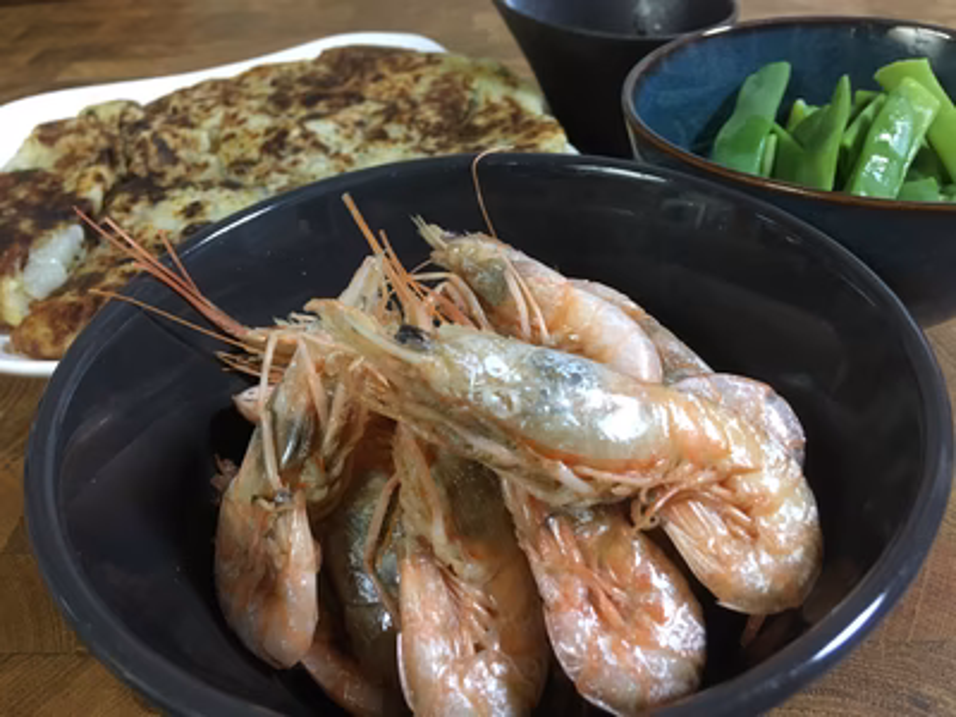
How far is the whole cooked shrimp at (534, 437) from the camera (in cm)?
16.1
